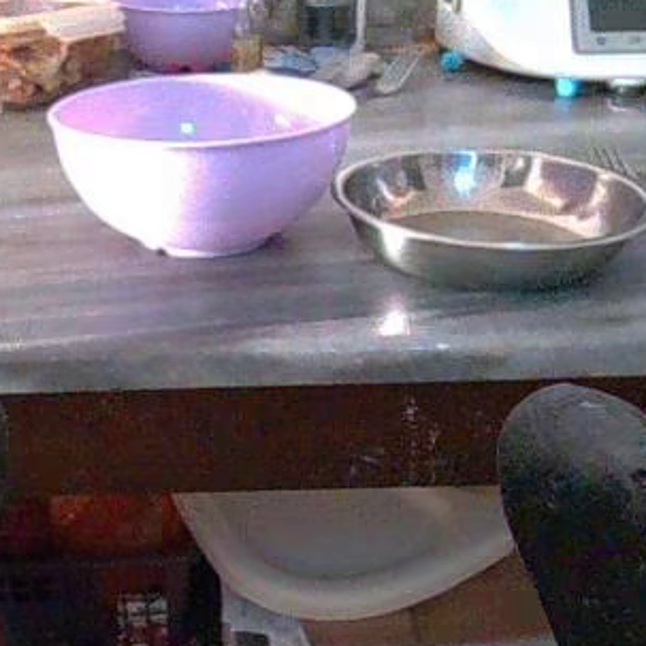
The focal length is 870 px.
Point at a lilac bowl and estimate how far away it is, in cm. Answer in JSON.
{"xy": [199, 163], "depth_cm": 33.8}
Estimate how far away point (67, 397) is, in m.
0.329
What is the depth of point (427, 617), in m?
0.792
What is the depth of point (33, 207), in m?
0.468
